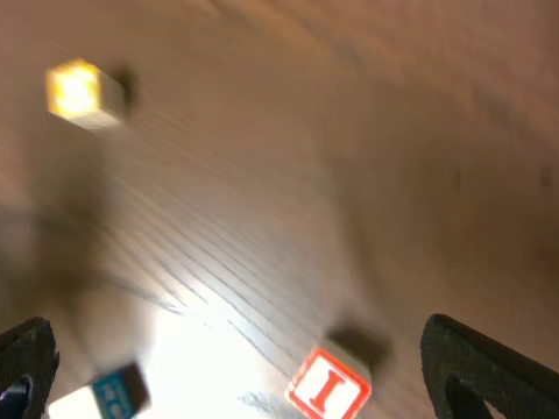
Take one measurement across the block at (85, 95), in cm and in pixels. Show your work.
Actual span ≈ 4.2 cm
Edges: (85, 62), (85, 128)
Span in pixels = 128 - 62 = 66 px
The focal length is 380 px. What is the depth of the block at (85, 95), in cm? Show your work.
Depth = focal length · actual span / span in pixels = 380 · 4.2 / 66 = 24.2 cm
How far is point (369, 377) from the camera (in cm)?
18.4
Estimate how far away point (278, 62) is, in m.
0.227
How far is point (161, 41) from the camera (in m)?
0.253
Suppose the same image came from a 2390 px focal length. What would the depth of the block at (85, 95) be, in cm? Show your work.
Depth = focal length · actual span / span in pixels = 2390 · 4.2 / 66 = 152.1 cm
